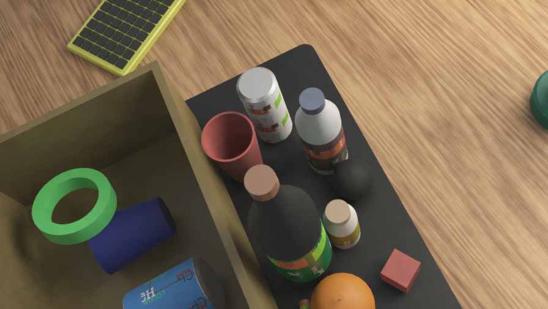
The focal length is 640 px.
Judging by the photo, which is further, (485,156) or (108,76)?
(108,76)

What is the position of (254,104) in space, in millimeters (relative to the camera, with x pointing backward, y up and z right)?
(-817, 64, -25)

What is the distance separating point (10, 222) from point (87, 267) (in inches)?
4.83

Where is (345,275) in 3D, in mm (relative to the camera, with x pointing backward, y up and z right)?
(-777, -147, 87)

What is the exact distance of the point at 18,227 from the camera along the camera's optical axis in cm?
90.5

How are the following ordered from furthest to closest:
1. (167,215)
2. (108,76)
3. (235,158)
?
(108,76) > (167,215) > (235,158)

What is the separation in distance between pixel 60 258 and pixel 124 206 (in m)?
0.116

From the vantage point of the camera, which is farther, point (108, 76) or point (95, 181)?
point (108, 76)

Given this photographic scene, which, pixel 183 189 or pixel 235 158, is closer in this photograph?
pixel 235 158

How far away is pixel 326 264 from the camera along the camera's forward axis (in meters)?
0.794

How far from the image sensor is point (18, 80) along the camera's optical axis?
1068 millimetres

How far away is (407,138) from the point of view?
896mm

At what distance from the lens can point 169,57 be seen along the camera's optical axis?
40.48 inches

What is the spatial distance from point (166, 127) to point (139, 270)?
0.689ft

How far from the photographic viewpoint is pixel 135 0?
1067 millimetres

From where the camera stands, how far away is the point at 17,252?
867mm

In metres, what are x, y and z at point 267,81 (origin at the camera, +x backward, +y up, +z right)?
(-0.818, 0.093, -0.008)

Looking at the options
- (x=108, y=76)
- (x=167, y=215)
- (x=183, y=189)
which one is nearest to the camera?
(x=167, y=215)

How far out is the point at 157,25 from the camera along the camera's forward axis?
1.041 meters

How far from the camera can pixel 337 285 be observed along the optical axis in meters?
0.763

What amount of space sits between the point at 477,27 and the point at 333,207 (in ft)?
1.248

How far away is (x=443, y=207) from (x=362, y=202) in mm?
108

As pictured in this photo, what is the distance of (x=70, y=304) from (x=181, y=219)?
0.193 meters
